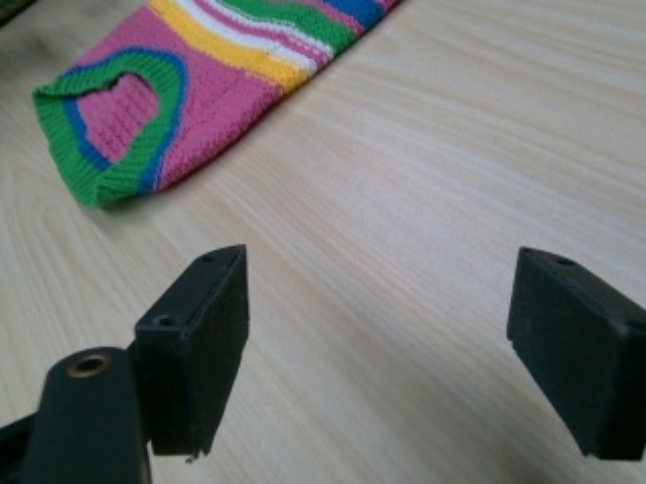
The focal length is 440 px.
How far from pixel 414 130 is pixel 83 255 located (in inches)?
6.12

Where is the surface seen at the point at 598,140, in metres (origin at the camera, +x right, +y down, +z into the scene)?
(0.091, -0.034, 0.142)

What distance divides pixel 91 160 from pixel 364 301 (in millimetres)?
163

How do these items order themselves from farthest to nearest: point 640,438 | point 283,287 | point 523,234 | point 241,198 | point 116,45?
1. point 116,45
2. point 241,198
3. point 283,287
4. point 523,234
5. point 640,438

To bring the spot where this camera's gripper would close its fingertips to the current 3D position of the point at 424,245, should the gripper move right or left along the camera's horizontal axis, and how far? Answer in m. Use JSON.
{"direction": "right", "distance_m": 0.022}

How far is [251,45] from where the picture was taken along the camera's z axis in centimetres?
22.4

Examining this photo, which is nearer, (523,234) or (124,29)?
(523,234)

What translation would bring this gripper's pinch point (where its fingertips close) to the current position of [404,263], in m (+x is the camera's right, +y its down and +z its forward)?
(0.015, 0.001, 0.032)

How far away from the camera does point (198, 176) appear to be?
201 millimetres

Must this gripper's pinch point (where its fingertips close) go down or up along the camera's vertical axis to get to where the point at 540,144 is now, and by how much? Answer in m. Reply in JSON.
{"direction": "up", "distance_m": 0.040}

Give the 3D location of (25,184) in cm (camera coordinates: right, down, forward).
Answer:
(-16.5, -3.2, 24.7)

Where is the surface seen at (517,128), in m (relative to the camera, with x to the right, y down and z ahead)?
(0.070, -0.041, 0.155)

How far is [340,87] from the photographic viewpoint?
0.198 metres

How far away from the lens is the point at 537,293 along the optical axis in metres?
0.086

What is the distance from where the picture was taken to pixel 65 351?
176 mm

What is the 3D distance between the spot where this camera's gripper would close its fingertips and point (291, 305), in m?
0.048

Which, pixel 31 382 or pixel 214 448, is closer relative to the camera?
pixel 214 448

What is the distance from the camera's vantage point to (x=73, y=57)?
0.308 metres

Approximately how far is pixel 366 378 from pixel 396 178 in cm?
7.3

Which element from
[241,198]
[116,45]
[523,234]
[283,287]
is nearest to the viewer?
[523,234]

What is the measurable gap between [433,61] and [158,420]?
17.3cm

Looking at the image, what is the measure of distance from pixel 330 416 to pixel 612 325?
0.086 meters

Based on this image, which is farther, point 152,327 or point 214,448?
point 214,448

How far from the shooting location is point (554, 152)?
0.145 meters

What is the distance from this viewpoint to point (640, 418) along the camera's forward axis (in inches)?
2.57

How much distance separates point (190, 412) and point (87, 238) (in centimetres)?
16.5

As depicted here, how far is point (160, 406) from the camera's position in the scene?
69 mm
